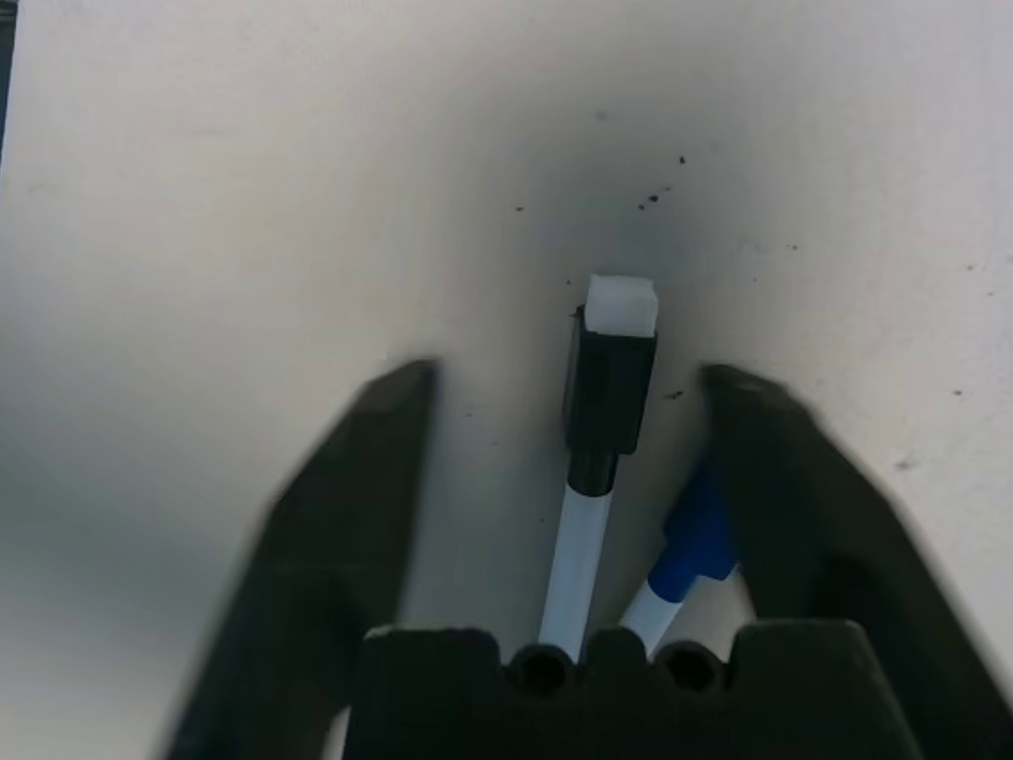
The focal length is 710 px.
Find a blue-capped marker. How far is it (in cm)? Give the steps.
Pixel: (698, 549)
Edge pixels: (666, 546), (726, 576)
Size in pixels = sqrt((726 - 666)^2 + (576 - 546)^2) = 67 px
Physical size ≈ 1.2 cm
Distance = focal length * physical size / size in pixels = 710 * 1.2 / 67 = 12.7 cm
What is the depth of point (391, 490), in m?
0.089
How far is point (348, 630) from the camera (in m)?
0.079
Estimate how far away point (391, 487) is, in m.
0.089
